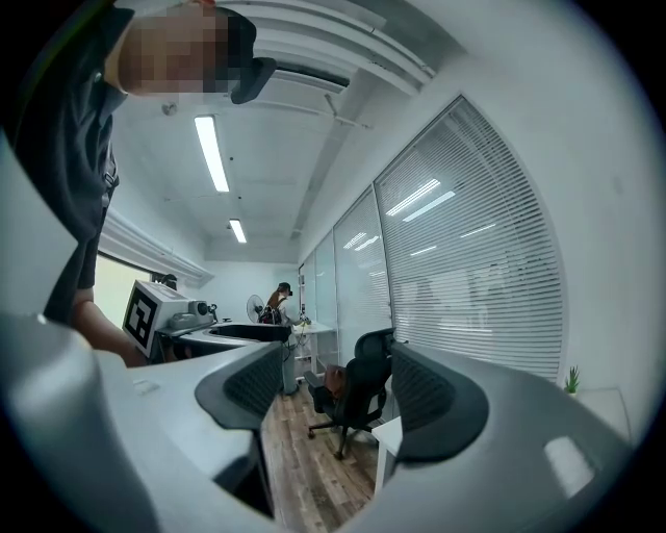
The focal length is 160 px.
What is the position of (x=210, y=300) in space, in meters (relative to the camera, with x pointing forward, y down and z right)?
(4.225, 1.132, -3.906)

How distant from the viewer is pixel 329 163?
2.644 metres

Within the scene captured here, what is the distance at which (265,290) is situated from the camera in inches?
189.36

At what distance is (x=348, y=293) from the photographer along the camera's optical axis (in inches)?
79.83

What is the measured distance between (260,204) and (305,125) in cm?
229.1

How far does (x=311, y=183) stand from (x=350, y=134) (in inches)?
52.58

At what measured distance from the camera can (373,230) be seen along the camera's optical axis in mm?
1557

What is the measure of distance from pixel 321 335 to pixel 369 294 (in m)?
1.824

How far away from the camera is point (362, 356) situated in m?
0.821

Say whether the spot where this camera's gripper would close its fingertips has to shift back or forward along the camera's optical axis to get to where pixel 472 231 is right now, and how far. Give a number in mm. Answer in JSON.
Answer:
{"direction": "forward", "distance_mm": 575}

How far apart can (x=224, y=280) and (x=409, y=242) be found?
17.499 feet

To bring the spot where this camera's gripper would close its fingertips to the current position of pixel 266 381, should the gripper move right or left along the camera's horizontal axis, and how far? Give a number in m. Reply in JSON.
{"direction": "left", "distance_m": 0.029}

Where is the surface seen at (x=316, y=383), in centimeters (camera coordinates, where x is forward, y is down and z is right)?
(102.1, 89.8, -12.2)

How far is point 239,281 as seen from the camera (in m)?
4.626

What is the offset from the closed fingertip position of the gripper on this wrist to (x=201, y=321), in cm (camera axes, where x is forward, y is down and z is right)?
(5.7, 2.1, -16.5)

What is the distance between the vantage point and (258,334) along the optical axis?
195 millimetres

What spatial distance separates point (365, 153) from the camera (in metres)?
1.653

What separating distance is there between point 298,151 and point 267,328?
2.917 metres

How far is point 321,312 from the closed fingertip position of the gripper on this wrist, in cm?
310.1

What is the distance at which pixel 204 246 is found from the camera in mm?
4390

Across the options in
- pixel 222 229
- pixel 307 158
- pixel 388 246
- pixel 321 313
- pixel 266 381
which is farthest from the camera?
pixel 222 229

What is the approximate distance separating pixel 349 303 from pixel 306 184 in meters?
2.565

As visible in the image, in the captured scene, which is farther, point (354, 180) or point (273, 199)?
point (273, 199)

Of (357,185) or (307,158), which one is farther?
(307,158)

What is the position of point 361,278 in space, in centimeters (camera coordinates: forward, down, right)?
(172.7, 15.1, 31.7)

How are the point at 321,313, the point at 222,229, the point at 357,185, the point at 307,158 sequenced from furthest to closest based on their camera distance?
the point at 222,229, the point at 321,313, the point at 307,158, the point at 357,185

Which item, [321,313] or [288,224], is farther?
[288,224]
